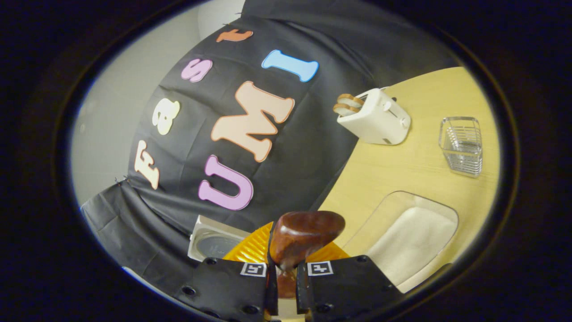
What is the distance between the camera and the spot at pixel (332, 210) (millimetres)? Number only.
529
What's the range from the camera to the toaster at (375, 117) (millimetres)? Number only.
308
Please tell me the depth of the spot at pixel (374, 185) as seen from the camera. In millimetres, please. Number only.
396
Estimate depth: the spot at pixel (283, 95). In millimetres, please. Number only.
614
Find the distance between the spot at pixel (238, 91) and the camera. In millimetres, please. Number only.
600
How much further from the lens than the spot at pixel (377, 135) is the spot at pixel (247, 194) (millimetres)? Number only.
303
Range to the spot at pixel (358, 82) (millimetres)? Number only.
569
